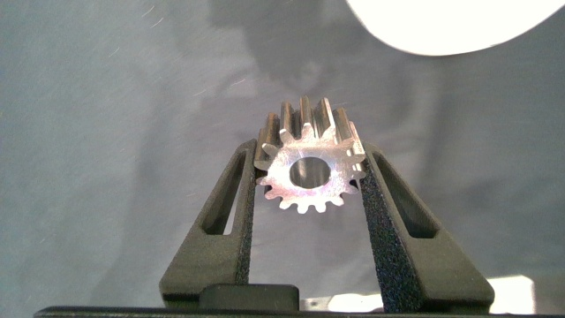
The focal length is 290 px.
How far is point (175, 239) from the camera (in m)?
0.235
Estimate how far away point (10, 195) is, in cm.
20.6
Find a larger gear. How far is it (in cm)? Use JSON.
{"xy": [309, 153], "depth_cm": 9.9}
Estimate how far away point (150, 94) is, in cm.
17.3
